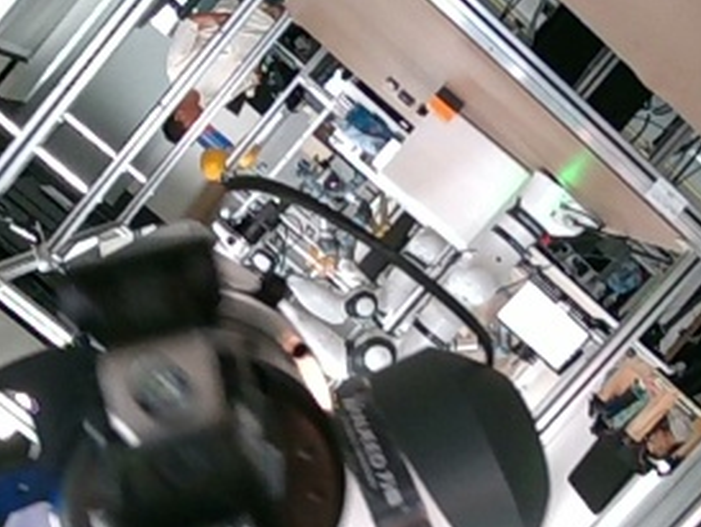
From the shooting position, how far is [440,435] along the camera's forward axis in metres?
0.253

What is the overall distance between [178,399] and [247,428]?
0.051 ft

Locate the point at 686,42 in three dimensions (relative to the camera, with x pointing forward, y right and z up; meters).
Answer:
(1.067, 0.362, 0.236)

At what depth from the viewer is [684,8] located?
1.000 meters

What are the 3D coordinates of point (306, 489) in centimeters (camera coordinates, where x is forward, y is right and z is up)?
(22.7, -1.0, -5.2)

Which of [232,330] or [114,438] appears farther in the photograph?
[232,330]

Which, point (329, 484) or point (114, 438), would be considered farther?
point (329, 484)

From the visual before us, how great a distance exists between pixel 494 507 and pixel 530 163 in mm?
2476

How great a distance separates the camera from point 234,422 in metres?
0.209

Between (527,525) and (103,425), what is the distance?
0.110 metres

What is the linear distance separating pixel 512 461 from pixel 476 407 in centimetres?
1.7

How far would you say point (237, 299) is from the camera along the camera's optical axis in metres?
0.246

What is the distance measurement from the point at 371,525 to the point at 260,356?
0.179ft

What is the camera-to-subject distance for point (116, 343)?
0.213 m

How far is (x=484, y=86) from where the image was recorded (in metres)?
2.228

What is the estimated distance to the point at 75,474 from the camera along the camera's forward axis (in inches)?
8.40

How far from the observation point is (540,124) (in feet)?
6.965

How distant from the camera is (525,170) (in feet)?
8.817

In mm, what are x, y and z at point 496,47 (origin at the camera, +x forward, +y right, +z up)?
(1894, 278, 404)

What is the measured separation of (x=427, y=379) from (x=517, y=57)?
1.706m
